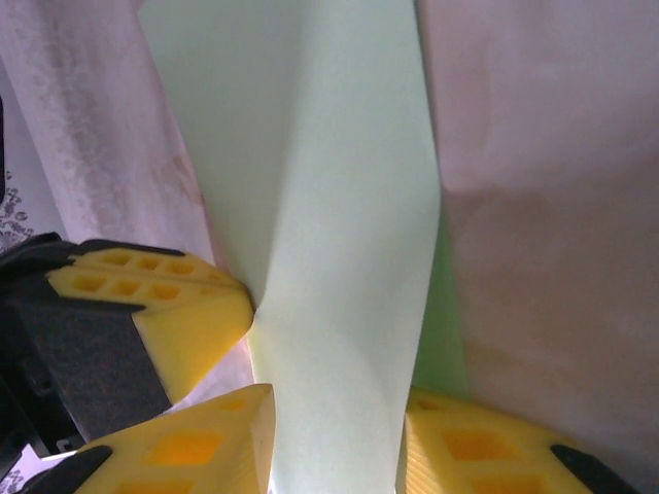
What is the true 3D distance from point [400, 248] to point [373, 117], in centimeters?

3 centimeters

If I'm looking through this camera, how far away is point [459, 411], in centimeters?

8 centimeters

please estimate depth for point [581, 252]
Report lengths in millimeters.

57 millimeters

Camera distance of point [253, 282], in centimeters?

14 centimeters

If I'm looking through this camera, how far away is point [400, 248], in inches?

3 inches

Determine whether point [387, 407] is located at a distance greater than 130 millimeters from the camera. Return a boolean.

false

